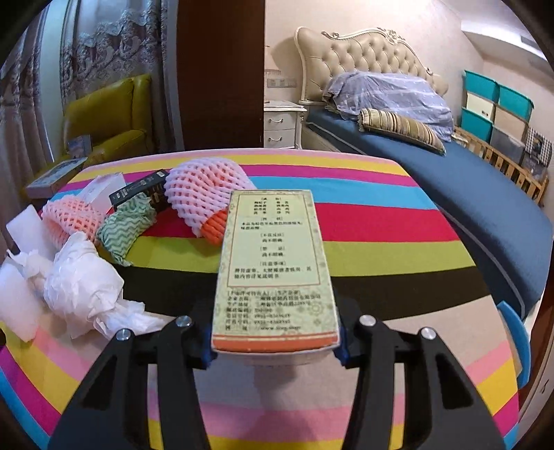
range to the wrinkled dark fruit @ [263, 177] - Not in the image
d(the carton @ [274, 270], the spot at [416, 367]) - 73 mm
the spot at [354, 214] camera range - 242 mm
